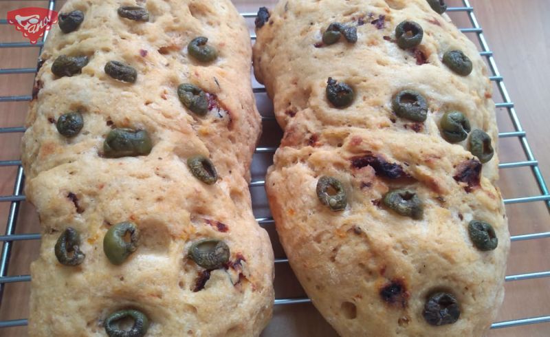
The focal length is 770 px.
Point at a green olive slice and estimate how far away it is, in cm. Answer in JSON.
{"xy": [119, 242], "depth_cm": 25.6}
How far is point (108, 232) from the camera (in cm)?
25.9
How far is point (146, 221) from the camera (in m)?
0.264
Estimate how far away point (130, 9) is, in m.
0.309
